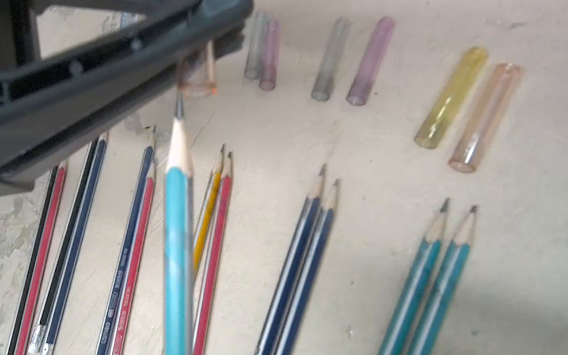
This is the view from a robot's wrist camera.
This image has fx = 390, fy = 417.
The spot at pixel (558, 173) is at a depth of 190 mm.
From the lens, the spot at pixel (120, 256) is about 238 mm away.
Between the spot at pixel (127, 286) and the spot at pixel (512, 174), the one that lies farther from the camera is the spot at pixel (127, 286).
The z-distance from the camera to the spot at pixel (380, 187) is 209 mm.
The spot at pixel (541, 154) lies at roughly 194 mm from the camera.
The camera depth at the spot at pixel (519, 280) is 178 mm.
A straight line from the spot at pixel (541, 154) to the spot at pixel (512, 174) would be 12 mm long.
